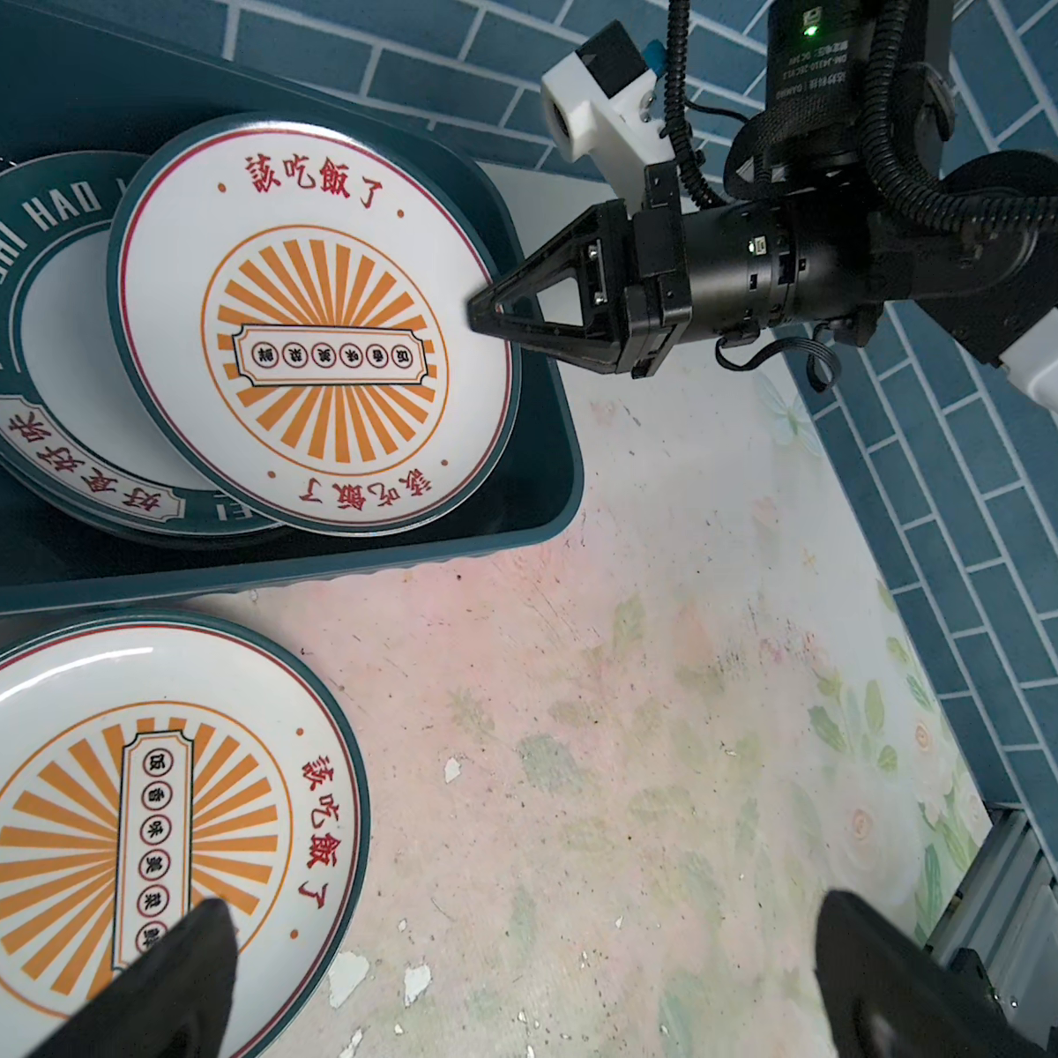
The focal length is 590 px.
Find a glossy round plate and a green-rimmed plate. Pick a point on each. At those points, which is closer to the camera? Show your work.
Glossy round plate: pixel (295, 266), depth ~ 29.9 cm
Green-rimmed plate: pixel (13, 273), depth ~ 25.1 cm
Comparison: 25.1 < 29.9
Closer: green-rimmed plate
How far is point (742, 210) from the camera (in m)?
0.27
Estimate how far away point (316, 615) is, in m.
0.32
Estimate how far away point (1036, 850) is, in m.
0.65
